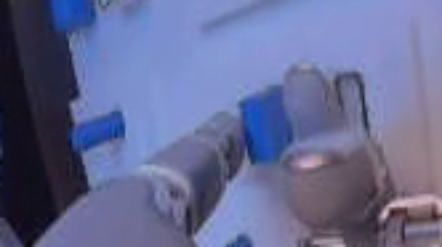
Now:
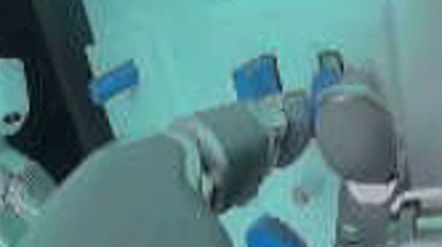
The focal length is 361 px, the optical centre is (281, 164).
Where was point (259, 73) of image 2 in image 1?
[265, 107]
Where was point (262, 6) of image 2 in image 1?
[270, 35]
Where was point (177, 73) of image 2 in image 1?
[168, 121]
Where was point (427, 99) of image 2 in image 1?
out of view
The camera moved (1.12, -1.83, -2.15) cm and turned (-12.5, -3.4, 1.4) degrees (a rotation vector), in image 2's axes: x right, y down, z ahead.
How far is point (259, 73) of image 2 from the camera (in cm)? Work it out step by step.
Same point in image 1: (265, 107)
Lens distortion: too large to triangulate
Depth by eye ≈ 15.8 cm
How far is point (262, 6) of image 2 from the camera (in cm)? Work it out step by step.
Same point in image 1: (270, 35)
Lens distortion: too large to triangulate
Depth by eye ≈ 16.2 cm
